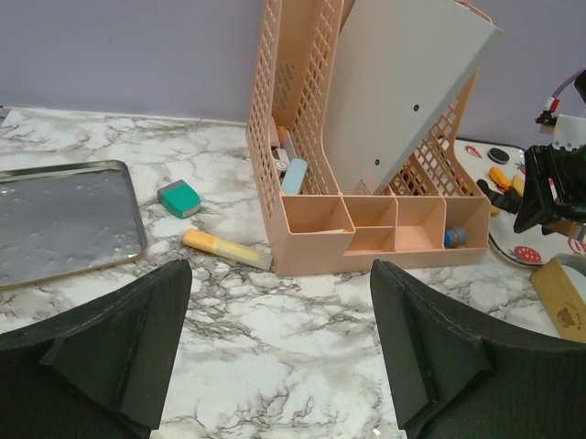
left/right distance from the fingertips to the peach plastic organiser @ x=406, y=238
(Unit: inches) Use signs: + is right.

+6.8

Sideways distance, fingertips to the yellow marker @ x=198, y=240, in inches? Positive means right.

-4.7

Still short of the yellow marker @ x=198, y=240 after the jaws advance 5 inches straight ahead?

Yes

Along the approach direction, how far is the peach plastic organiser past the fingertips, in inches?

9.8

